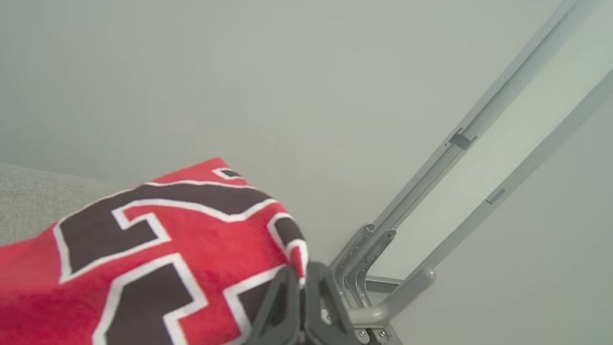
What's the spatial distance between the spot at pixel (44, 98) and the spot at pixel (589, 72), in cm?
Just about 80.6 cm.
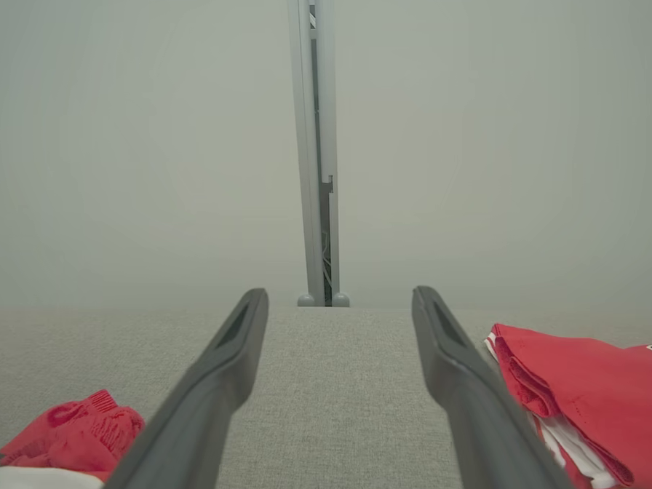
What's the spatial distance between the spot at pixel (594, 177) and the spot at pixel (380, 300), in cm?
Just about 47.2 cm.
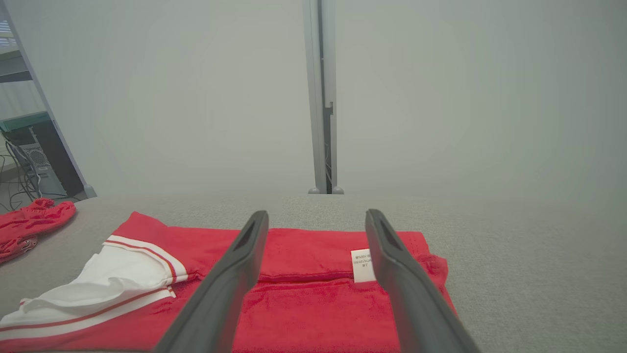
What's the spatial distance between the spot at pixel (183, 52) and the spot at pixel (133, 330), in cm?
Just about 72.6 cm.
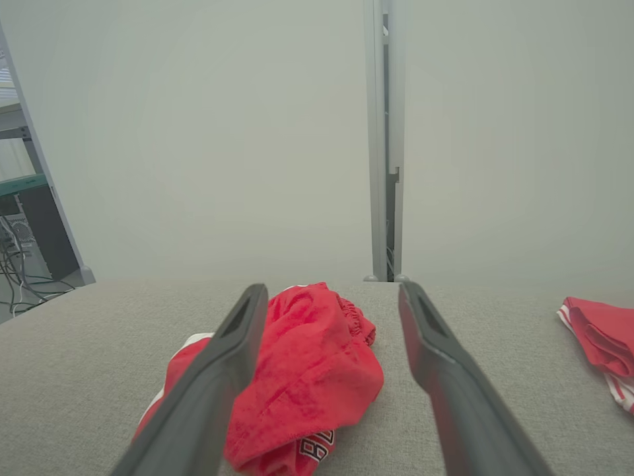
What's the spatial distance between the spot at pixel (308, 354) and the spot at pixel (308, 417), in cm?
Just about 3.7 cm.
